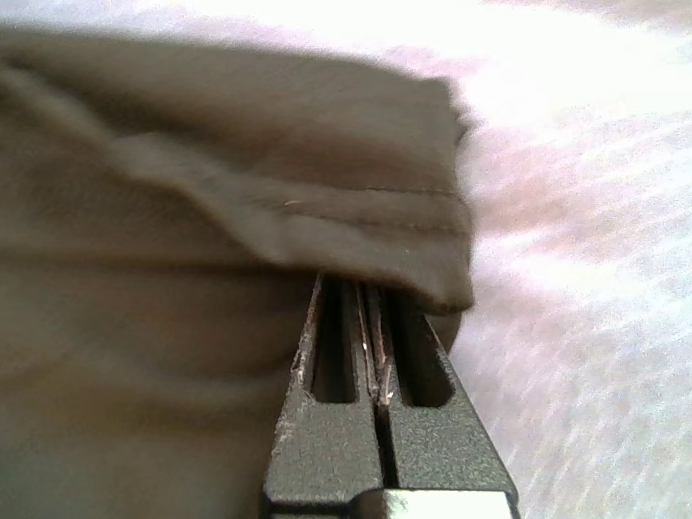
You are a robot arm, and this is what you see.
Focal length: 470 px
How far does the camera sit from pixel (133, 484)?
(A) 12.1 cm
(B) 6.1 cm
A
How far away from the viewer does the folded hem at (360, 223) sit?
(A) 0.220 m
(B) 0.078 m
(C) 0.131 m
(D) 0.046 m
C
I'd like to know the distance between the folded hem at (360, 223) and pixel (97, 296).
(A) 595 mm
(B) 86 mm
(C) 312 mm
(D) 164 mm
B
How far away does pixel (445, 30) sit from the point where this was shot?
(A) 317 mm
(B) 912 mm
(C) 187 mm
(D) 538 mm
C
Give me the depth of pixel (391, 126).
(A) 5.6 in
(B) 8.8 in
A
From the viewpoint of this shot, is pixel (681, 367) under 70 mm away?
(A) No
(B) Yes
A
